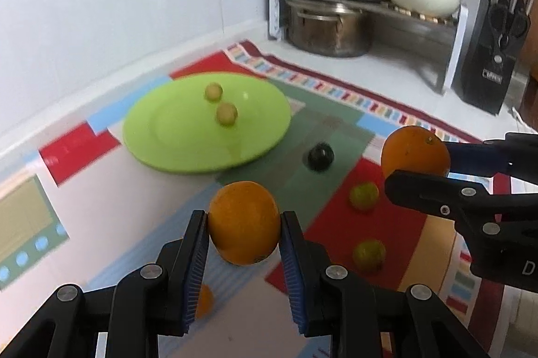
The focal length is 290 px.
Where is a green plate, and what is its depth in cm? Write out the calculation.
Pixel: (172, 131)
Endpoints: (123, 134), (290, 110)
Apparent size = sqrt((290 - 123)^2 + (134 - 110)^2) = 169 px
True size: about 21.4 cm
Depth = focal length * true size / apparent size = 290 * 21.4 / 169 = 36.7 cm
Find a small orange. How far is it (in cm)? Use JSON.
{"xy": [242, 213], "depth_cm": 10.4}
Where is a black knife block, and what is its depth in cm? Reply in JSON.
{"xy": [482, 75], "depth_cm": 36.3}
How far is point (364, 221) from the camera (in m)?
0.245
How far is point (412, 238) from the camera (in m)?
0.223
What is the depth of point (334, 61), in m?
0.526
